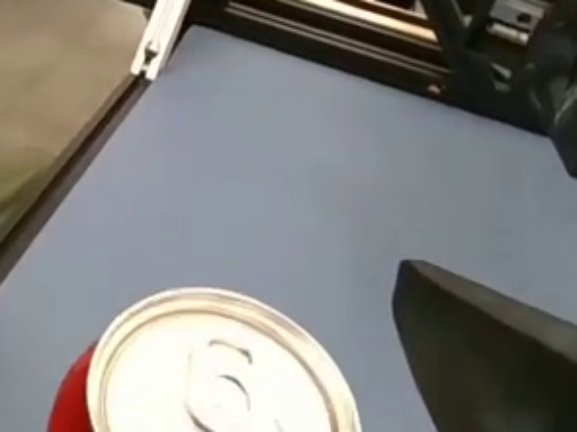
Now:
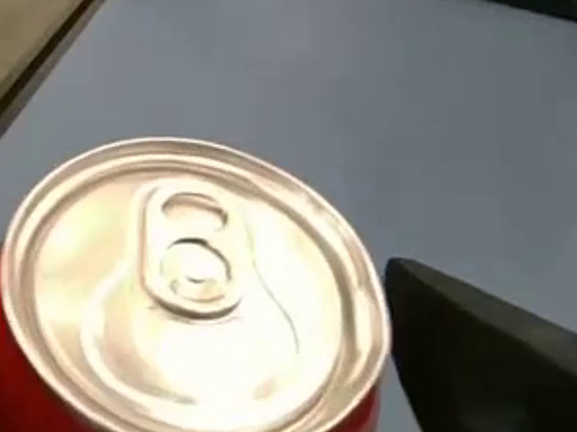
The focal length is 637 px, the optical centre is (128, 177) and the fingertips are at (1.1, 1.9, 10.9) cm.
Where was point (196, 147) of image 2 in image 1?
[235, 299]
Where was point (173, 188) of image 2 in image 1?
[216, 331]
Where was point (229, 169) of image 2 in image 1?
[260, 319]
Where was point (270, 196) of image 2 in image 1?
[289, 346]
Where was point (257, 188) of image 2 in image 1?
[280, 338]
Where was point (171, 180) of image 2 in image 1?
[215, 323]
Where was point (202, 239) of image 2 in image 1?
[233, 377]
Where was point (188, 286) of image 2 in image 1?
[218, 413]
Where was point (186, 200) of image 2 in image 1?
[225, 341]
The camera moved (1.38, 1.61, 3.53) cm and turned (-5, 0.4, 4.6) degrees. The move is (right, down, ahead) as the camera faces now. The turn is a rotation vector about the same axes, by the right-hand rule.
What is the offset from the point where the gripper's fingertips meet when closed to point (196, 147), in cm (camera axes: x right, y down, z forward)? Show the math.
Match in image 1: (235, 299)
Lens distortion: small
Corrected for the turn = (235, 299) rotated by (5, -0.4, -4.6) degrees = (236, 233)
Parallax in y = 233 - 147 = 86 px
Pixels from centre = 233 - 177 = 56 px
Depth = (focal length · move down - pixels from centre · move ahead) / parallax = (637 · 1.61 - 56 · 3.53) / 86 = (1025.57 - 197.68) / 86 = 827.89 / 86 = 9.6 cm
Right of the camera = (x - centre x) · depth / focal length = (196 - 128) · 9.6 / 637 = 1.0 cm
Down from the camera = (y - centre y) · depth / focal length = (147 - 177) · 9.6 / 637 = -0.5 cm
Offset = (right, down, depth) - fingertips = (1.0, -0.5, 9.6) - (1.1, 1.9, 10.9) = (-0.1, -2.4, -1.3) cm
Between the fingers? no
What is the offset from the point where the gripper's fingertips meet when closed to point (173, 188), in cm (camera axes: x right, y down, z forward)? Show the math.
Match in image 1: (216, 331)
Lens distortion: small
Corrected for the turn = (216, 331) rotated by (5, -0.4, -4.6) degrees = (220, 266)
Parallax in y = 266 - 188 = 78 px
Pixels from centre = 266 - 177 = 89 px
Depth = (focal length · move down - pixels from centre · move ahead) / parallax = (637 · 1.61 - 89 · 3.53) / 78 = (1025.57 - 314.17) / 78 = 711.4 / 78 = 9.1 cm
Right of the camera = (x - centre x) · depth / focal length = (173 - 128) · 9.1 / 637 = 0.6 cm
Down from the camera = (y - centre y) · depth / focal length = (188 - 177) · 9.1 / 637 = 0.2 cm
Offset = (right, down, depth) - fingertips = (0.6, 0.2, 9.1) - (1.1, 1.9, 10.9) = (-0.5, -1.7, -1.8) cm
Between the fingers? no
